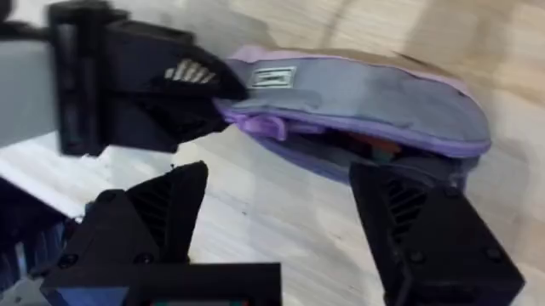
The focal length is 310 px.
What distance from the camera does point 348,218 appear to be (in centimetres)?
34.6

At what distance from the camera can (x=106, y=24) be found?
0.656 ft

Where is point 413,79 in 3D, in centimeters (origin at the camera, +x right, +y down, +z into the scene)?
(10.3, -5.2, 23.4)

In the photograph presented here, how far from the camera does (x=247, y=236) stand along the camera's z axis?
417mm

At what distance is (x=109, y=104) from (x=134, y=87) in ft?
0.075

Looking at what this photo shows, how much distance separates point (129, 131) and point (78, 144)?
3.4cm

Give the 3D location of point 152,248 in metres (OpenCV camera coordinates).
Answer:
(-0.044, 0.036, 0.112)

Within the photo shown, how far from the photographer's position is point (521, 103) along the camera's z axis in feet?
0.807

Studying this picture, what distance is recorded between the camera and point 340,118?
0.204 meters

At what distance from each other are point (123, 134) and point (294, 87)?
0.134 m

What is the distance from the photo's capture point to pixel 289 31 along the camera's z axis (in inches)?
11.54

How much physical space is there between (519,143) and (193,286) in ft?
0.924

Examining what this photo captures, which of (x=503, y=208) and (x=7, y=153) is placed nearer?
(x=503, y=208)

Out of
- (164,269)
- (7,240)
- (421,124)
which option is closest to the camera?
(164,269)

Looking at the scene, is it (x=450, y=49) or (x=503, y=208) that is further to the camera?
(x=503, y=208)

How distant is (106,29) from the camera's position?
196 millimetres

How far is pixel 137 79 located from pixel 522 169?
0.315 meters

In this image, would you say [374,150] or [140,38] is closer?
[140,38]

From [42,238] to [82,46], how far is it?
1.767m

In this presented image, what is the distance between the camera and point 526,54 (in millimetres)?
233

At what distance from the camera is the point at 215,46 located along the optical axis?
32.8cm

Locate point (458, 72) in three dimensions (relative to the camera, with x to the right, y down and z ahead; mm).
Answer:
(149, -62, 254)

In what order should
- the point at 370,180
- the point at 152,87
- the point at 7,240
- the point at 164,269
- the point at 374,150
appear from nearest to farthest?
the point at 164,269
the point at 370,180
the point at 152,87
the point at 374,150
the point at 7,240
